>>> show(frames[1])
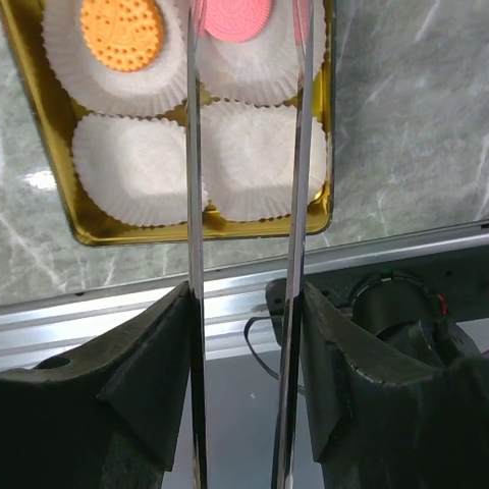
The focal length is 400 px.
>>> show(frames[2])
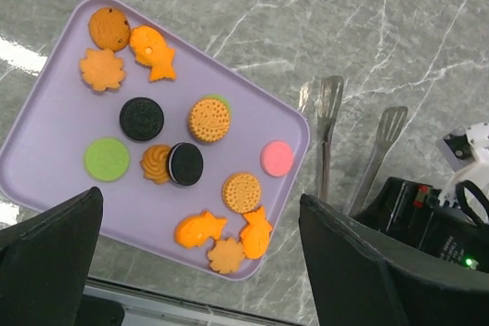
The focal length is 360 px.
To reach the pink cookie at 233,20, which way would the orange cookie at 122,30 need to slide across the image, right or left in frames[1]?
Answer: right
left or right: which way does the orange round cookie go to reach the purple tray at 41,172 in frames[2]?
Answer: left
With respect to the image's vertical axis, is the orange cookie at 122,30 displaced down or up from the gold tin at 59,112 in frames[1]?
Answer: up
